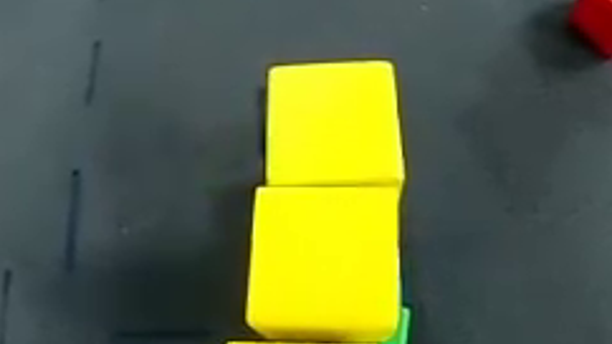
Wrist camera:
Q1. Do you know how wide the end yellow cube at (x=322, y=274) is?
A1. 0.029 m

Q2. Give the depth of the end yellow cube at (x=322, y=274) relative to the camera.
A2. 0.104 m

